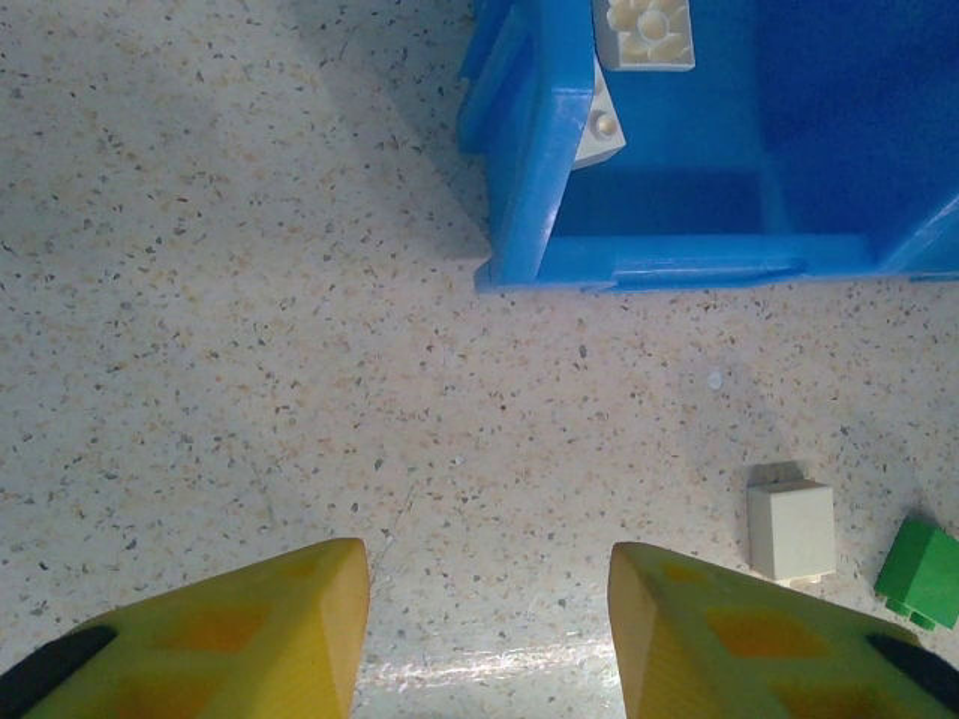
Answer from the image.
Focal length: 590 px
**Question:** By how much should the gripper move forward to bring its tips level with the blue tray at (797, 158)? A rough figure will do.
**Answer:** 19 centimetres.

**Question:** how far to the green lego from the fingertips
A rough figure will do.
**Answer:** 27 centimetres.

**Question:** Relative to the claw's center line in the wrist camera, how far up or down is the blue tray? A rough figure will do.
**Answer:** Up by 4 centimetres.

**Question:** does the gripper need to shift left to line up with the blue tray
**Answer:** No.

